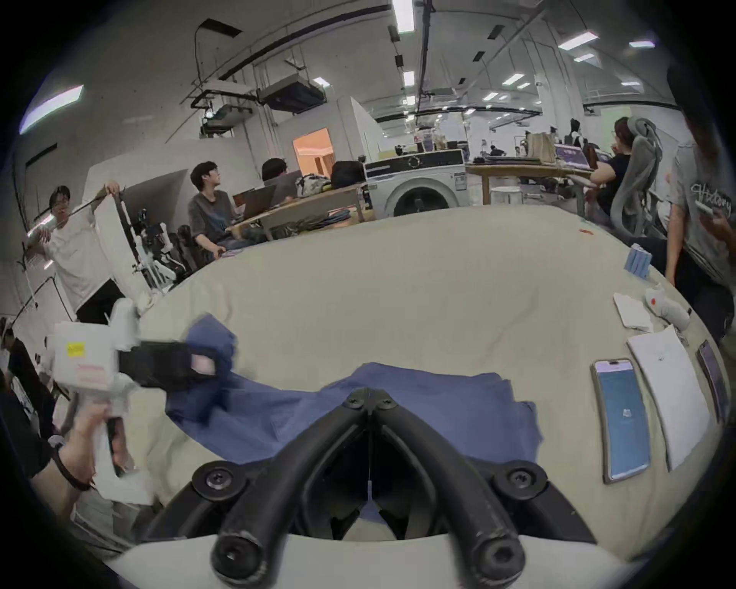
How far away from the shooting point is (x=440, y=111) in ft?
18.34

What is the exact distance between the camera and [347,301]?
41.4cm

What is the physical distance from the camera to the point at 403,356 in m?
0.27

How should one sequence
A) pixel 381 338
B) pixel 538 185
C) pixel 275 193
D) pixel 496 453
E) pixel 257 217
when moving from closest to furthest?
pixel 496 453
pixel 381 338
pixel 257 217
pixel 275 193
pixel 538 185

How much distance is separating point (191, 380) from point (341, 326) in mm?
234

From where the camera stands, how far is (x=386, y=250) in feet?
1.98

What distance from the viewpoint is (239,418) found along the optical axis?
17.1 centimetres

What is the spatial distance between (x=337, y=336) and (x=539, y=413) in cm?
29.1

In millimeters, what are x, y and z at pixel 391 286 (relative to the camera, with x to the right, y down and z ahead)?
(47, -17, 427)

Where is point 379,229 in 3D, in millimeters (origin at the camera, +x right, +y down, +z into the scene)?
(46, -251, 818)

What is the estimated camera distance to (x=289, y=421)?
0.17m

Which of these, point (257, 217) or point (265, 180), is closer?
point (257, 217)

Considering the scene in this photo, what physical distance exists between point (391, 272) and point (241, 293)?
1.455 ft

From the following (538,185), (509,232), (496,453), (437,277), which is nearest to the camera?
(496,453)

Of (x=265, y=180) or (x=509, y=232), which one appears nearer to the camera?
(x=509, y=232)

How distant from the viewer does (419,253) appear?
53.8cm

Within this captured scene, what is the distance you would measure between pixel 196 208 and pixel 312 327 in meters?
1.76

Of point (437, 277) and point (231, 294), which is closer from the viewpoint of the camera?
point (437, 277)

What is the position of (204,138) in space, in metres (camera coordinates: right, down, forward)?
(-4.159, -3.982, 3.522)

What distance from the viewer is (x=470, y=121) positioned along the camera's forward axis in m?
5.20

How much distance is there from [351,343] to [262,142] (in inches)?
260.24

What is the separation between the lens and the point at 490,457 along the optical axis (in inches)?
4.67

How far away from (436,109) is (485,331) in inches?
343.84
